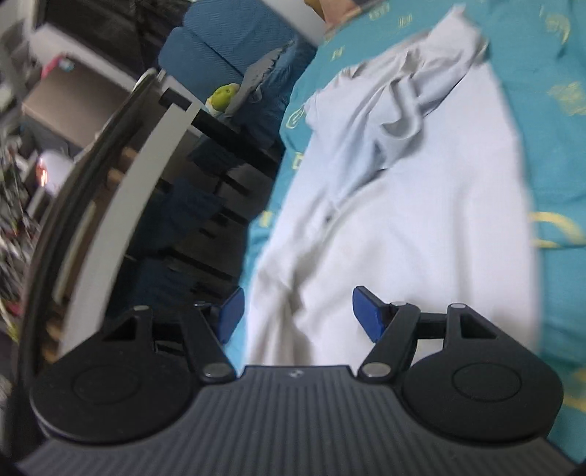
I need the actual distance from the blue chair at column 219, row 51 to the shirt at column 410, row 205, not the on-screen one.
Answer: ~132.2 centimetres
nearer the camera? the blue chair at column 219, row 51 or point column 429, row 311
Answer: Point column 429, row 311
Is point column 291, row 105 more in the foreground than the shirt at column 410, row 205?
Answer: No
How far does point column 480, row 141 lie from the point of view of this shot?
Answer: ~19.2 centimetres
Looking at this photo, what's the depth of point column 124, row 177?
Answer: ~58.2 centimetres
